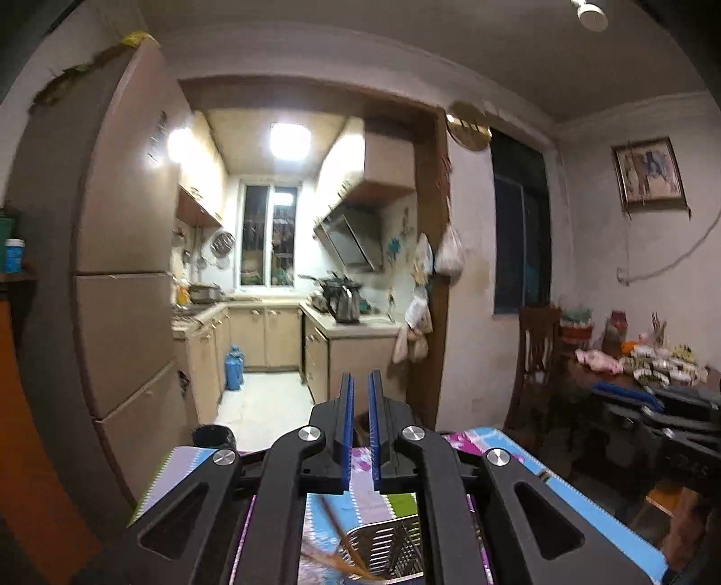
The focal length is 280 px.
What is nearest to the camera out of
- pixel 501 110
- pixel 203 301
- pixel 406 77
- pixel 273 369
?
pixel 406 77

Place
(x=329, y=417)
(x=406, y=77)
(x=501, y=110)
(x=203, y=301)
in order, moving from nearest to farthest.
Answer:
(x=329, y=417) → (x=406, y=77) → (x=501, y=110) → (x=203, y=301)

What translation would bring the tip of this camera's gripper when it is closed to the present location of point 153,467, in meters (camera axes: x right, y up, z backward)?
(-0.663, -0.485, -0.465)

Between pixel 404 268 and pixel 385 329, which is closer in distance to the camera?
pixel 385 329

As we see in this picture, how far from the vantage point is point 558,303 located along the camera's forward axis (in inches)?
73.27

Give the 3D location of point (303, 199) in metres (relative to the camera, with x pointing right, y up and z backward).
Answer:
(-0.720, 1.372, -3.309)

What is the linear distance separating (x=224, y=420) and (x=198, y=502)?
2.166m

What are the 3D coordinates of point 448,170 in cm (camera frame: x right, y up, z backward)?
(49.2, 75.0, -134.6)

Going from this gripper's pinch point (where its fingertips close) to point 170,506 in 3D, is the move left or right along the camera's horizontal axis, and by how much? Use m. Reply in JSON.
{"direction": "left", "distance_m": 0.045}

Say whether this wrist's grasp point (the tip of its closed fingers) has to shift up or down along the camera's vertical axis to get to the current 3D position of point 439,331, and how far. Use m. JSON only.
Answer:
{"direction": "down", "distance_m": 0.103}

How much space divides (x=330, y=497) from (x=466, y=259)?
53.29 inches

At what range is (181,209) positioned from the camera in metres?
1.908

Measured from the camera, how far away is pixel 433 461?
0.064 m

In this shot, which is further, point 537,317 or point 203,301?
point 203,301

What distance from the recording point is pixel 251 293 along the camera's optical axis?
321.9 cm

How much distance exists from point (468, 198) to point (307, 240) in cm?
235.2

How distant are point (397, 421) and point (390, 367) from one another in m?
1.642

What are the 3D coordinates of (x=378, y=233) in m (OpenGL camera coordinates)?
(0.159, 0.601, -2.237)

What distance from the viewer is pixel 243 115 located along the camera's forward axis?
1.649m

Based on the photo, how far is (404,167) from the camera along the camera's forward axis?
1.573 metres

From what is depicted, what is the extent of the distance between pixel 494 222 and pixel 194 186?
2084 mm

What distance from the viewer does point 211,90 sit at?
3.174ft

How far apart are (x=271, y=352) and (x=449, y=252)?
2250 millimetres

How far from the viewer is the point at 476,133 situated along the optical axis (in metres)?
1.367

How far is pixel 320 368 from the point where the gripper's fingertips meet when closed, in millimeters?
1759

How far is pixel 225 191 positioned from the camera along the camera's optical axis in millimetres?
2875

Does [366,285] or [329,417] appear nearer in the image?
[329,417]
